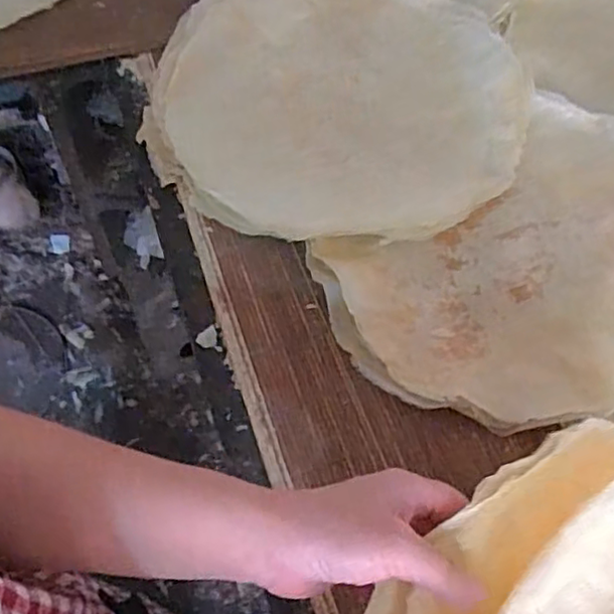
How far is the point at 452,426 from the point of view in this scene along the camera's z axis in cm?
49.8

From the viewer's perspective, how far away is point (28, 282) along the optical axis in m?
1.379

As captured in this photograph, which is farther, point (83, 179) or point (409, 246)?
point (83, 179)

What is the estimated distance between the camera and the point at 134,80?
2.202 ft

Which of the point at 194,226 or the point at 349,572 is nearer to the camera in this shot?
the point at 349,572

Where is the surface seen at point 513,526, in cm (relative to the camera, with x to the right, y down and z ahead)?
(10.9, 11.5, 35.0)

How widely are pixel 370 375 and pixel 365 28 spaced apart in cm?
39.0

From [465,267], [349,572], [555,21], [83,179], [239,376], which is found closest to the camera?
[349,572]

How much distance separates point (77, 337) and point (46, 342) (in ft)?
0.202

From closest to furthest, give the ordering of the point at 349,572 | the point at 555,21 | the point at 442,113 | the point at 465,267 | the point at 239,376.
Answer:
the point at 349,572 → the point at 239,376 → the point at 465,267 → the point at 442,113 → the point at 555,21

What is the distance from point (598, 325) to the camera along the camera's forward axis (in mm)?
539

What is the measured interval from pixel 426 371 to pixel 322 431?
0.308ft

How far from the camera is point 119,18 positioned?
688 mm

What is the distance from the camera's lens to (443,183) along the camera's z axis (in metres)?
0.609

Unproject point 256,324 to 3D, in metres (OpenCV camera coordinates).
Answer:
(-0.042, 0.014, 0.548)

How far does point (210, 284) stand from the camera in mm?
561

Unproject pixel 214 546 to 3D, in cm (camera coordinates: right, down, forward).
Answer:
(-4.3, 11.2, 31.4)

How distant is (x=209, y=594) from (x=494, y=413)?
0.835 m

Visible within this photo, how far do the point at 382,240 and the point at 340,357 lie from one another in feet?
0.364

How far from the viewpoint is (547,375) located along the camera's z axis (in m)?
0.513

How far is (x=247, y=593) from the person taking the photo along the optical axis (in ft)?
3.781

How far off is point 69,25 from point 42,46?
48 mm

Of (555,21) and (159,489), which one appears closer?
(159,489)
